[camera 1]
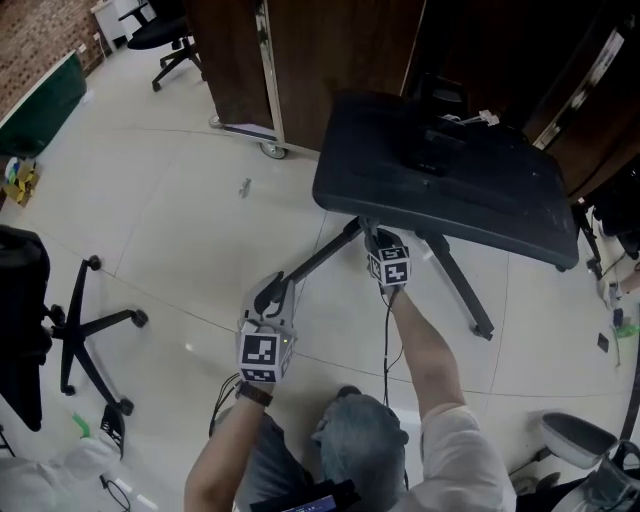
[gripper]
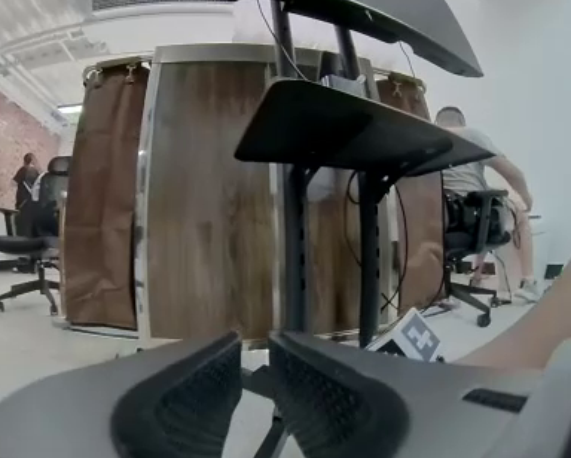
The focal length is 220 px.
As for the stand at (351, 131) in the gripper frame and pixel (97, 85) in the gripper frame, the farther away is pixel (97, 85) in the gripper frame.
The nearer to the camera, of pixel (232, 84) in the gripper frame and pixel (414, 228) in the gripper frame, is pixel (232, 84) in the gripper frame.
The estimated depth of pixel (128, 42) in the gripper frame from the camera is 1764 millimetres.
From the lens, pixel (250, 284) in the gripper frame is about 589 millimetres away.
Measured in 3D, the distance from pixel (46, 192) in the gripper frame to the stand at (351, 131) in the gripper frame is 2351 millimetres.
